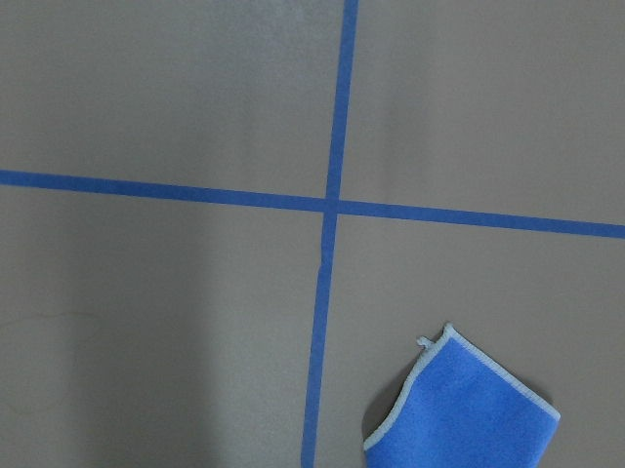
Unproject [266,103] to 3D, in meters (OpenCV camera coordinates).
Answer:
(-0.033, -0.091, 0.317)

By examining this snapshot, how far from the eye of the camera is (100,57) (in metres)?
0.305

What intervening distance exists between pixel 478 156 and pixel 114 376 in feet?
1.001

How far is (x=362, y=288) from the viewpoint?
1.084 ft

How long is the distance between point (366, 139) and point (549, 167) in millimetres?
140

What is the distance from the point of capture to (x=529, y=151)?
0.335 metres

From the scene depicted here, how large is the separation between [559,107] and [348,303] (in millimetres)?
214

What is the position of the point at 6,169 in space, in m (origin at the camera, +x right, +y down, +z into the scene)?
(-0.207, -0.043, 0.304)

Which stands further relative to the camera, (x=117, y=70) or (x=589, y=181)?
(x=589, y=181)

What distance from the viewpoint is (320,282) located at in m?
0.327

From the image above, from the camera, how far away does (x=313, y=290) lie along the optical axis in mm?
327

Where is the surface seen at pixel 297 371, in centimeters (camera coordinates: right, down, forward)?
(-1.2, 10.2, 32.9)

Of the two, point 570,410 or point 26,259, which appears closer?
point 26,259

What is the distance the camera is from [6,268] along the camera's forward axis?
30.7 centimetres

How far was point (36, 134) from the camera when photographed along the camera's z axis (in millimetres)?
304

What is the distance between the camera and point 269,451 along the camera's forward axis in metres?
0.330

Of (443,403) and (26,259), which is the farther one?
(443,403)

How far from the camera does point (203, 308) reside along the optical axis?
321 millimetres

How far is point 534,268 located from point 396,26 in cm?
20.6

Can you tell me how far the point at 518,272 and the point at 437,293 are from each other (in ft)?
0.209

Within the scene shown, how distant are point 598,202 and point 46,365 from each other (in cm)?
41.9
